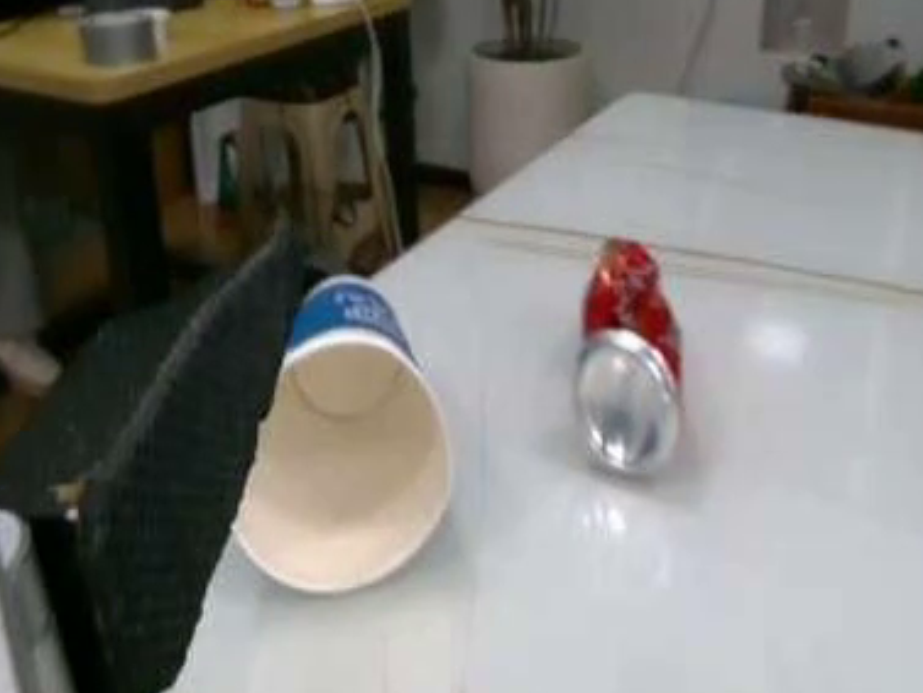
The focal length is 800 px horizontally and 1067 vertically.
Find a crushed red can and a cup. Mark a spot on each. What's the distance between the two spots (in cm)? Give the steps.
Crushed red can: at (630, 358), depth ≈ 36.8 cm
Cup: at (353, 473), depth ≈ 34.2 cm
Offset in the image plane ≈ 12.6 cm
Depth offset = 36.8 - 34.2 = 2.6 cm
Total distance = √(offset in the image plane² + depth offset²) = √(12.6² + 2.6²) = 12.9 cm
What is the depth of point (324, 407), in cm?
33.4
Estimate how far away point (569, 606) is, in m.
0.323
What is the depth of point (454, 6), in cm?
299.6
